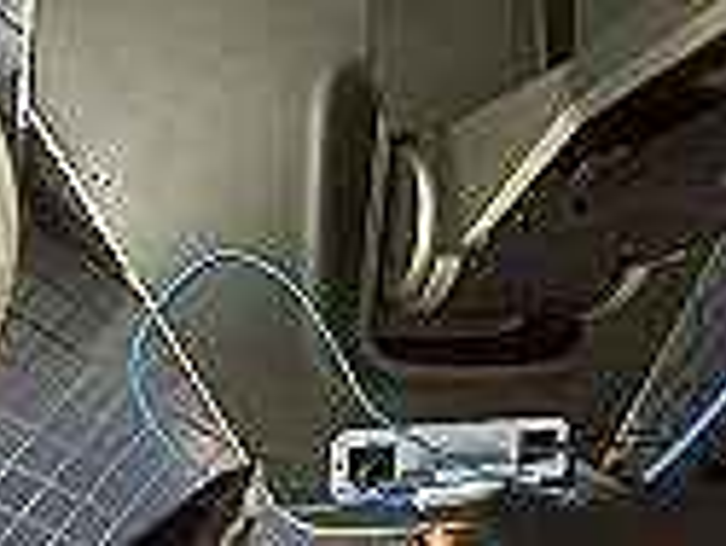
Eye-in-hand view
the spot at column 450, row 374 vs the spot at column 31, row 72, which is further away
The spot at column 450, row 374.
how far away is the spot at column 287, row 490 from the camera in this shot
Roughly 39.4 cm.
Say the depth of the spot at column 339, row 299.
Roughly 38.8 cm.
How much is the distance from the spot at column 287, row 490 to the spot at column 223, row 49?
Roughly 33.0 cm.
